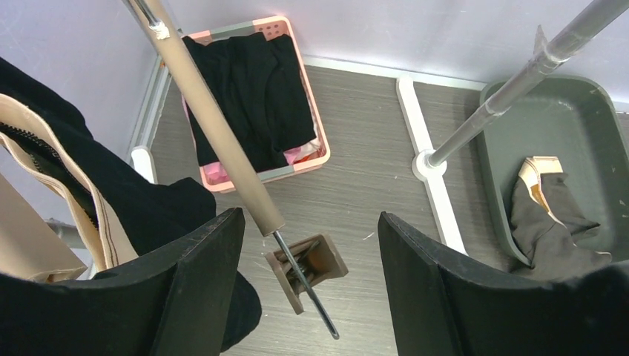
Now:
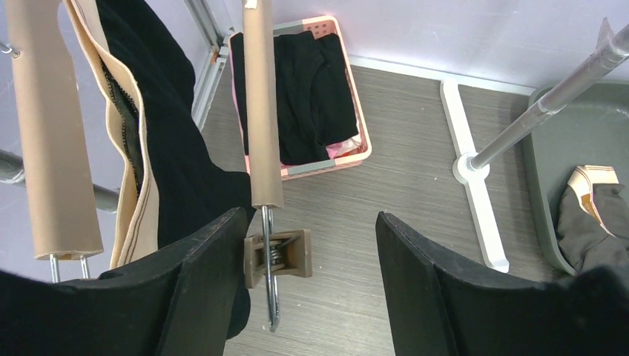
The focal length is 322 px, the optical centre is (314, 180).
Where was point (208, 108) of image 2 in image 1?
[159, 116]
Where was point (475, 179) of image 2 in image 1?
[433, 176]
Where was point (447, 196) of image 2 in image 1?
[408, 194]
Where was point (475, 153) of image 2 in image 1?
[432, 150]
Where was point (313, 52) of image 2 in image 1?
[265, 54]
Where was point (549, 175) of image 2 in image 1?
[501, 168]
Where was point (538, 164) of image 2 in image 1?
[491, 158]
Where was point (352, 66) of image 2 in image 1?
[307, 66]
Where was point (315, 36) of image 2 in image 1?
[267, 38]
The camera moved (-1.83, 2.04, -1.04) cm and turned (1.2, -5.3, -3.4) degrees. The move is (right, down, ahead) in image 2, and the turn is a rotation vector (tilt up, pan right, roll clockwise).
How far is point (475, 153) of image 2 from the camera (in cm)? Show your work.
In image 1: (432, 150)
Lens distortion: small
With the camera's turn undone = (432, 150) rotated by (-1.2, 5.3, 3.4) degrees = (468, 164)
Disparity in y = 164 - 153 = 11 px
Pixels from centre = 164 - 180 = -16 px
Depth = (focal length * move down - pixels from centre * move ahead) / disparity = (322 * 2.04 - (-16) * (-1.04)) / 11 = (656.88 - 16.64) / 11 = 640.24 / 11 = 58.2 cm
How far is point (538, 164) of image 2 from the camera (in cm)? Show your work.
In image 1: (491, 158)
Lens distortion: small
With the camera's turn undone = (491, 158) rotated by (-1.2, 5.3, 3.4) degrees = (533, 176)
Disparity in y = 176 - 164 = 12 px
Pixels from centre = 176 - 180 = -4 px
Depth = (focal length * move down - pixels from centre * move ahead) / disparity = (322 * 2.04 - (-4) * (-1.04)) / 12 = (656.88 - 4.16) / 12 = 652.72 / 12 = 54.4 cm
